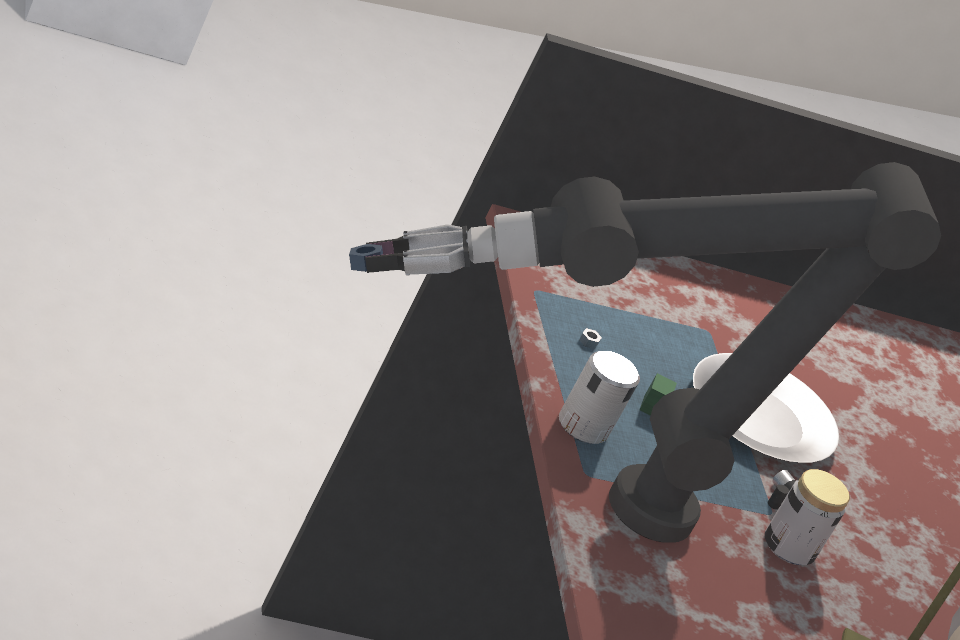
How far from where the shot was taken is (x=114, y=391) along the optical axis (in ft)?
17.551

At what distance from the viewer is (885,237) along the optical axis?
3.738 meters

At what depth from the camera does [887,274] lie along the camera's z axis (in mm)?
4750

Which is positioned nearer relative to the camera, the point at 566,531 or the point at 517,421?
the point at 566,531

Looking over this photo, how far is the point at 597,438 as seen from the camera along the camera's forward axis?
13.455 ft

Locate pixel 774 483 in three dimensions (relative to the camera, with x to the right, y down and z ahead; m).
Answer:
(0.406, 0.225, 4.202)

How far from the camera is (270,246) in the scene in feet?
19.342

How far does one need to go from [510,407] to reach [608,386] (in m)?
0.792

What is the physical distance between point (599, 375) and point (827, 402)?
0.521m

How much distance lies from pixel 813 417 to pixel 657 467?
46.7cm

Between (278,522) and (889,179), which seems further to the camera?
(278,522)

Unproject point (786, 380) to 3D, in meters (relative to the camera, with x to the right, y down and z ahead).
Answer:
(0.443, 0.087, 4.403)

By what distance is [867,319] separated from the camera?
4.667m

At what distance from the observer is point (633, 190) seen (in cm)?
459.2

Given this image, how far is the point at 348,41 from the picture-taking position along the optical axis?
6632mm

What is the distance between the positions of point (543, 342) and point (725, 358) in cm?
29.1

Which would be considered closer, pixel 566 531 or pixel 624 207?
pixel 624 207
